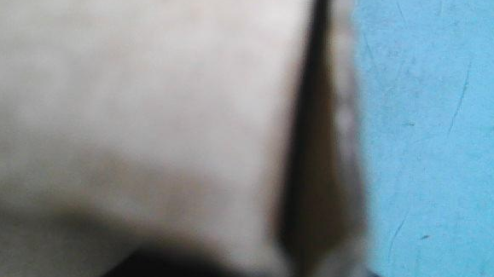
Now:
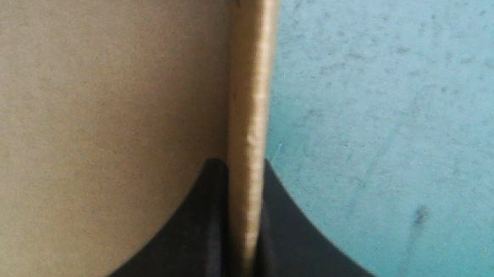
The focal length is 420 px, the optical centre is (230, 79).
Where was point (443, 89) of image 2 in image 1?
out of view
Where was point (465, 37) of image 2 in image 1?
out of view
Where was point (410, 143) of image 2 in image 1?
out of view
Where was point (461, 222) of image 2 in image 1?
out of view
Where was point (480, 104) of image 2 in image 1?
out of view
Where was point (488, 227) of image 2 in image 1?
out of view
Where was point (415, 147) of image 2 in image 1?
out of view
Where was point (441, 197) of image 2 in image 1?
out of view
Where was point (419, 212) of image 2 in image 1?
out of view
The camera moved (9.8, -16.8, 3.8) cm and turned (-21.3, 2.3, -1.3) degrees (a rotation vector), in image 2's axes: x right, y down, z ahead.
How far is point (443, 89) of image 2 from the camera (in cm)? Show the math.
Match in image 1: out of view, so can't triangulate
Depth by eye ≈ 18.1 cm
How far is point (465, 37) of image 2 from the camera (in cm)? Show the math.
Match in image 1: out of view, so can't triangulate
Depth by eye ≈ 17.9 cm
